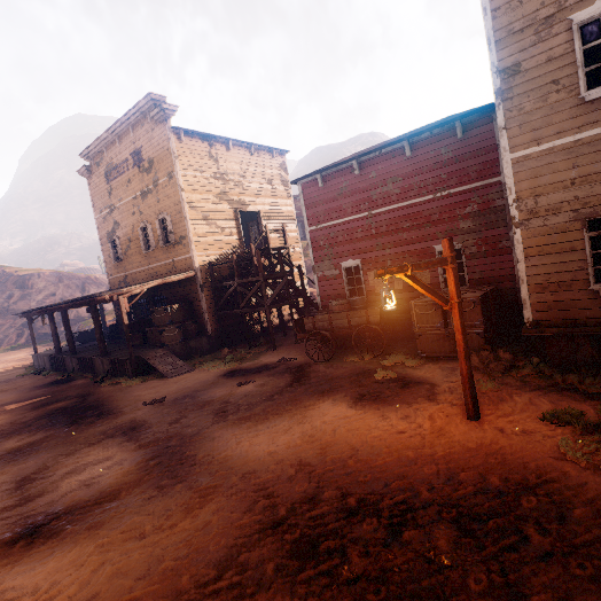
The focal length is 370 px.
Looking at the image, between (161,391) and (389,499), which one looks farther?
(161,391)

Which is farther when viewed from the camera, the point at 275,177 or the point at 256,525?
the point at 275,177

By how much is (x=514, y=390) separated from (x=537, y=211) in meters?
3.97

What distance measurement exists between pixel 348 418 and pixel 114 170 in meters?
21.0

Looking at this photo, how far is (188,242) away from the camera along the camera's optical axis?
18.4 meters

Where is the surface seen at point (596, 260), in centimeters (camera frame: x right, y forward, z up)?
(634, 740, 85)

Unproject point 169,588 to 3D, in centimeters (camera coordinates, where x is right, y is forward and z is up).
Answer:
(-146, 434, -325)

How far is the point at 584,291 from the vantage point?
24.7 ft

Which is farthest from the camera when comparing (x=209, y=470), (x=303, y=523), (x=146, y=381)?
(x=146, y=381)

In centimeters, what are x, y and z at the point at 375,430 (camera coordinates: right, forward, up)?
(146, 704, -249)

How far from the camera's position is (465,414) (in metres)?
6.96

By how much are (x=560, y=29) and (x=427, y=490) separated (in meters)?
9.09

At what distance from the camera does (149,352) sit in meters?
16.3

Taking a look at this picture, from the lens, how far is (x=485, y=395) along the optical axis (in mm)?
7642

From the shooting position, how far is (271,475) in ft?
20.5

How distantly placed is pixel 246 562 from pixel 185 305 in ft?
49.7

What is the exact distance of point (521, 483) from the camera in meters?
4.76

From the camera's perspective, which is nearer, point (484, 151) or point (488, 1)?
point (488, 1)

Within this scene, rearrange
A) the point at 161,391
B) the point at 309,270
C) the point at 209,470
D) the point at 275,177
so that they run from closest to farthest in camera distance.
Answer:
the point at 209,470 < the point at 161,391 < the point at 275,177 < the point at 309,270

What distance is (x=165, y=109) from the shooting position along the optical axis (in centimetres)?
1752

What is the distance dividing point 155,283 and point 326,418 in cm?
1145

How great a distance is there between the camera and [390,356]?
37.7 ft

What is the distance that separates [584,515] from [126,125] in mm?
23386
